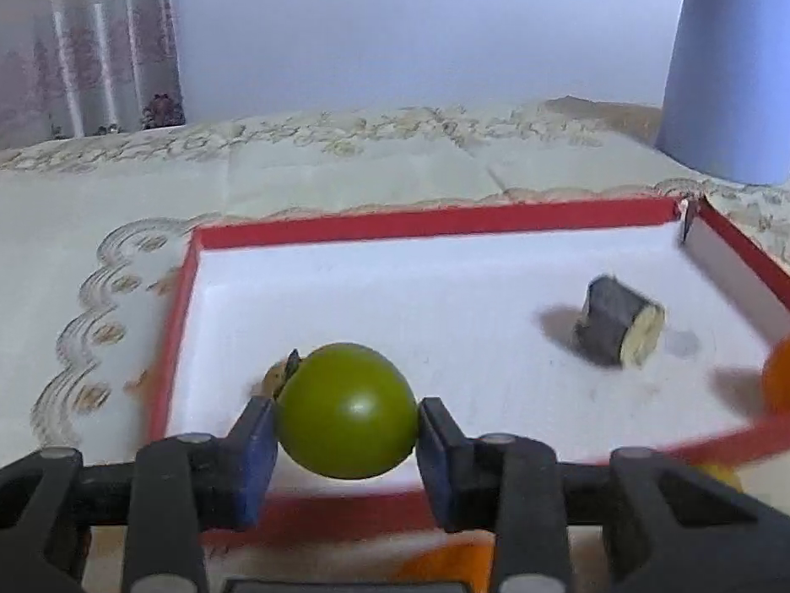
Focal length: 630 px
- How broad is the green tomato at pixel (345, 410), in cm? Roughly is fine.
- I'd put it at 3 cm.
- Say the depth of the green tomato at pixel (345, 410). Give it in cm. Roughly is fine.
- I'd say 14 cm.
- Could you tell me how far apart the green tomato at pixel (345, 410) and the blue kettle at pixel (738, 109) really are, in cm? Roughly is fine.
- I'd say 53 cm.
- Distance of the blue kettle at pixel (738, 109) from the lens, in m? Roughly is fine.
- Around 0.49 m.
